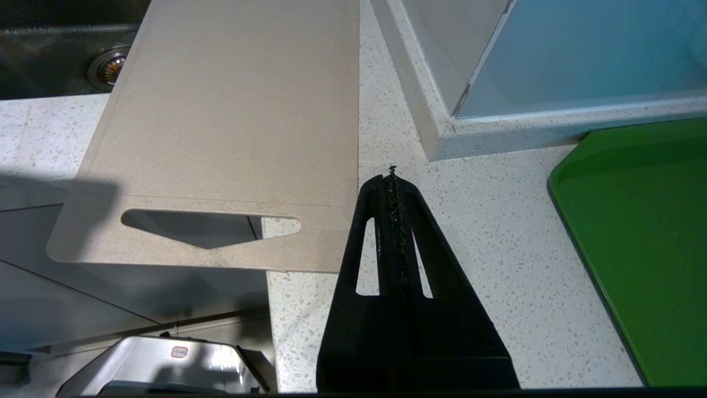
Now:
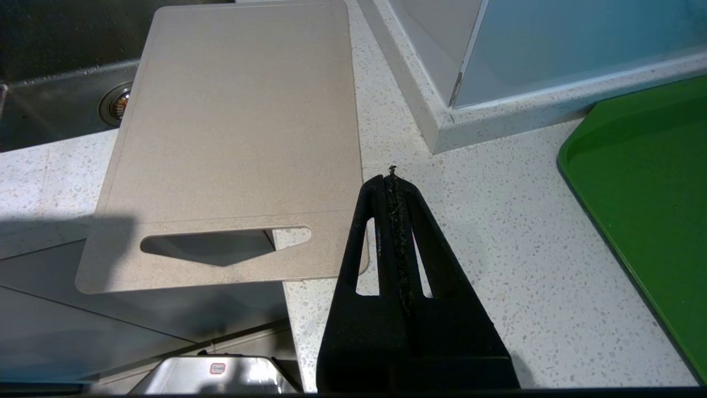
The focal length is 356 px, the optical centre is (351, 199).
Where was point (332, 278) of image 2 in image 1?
[318, 273]
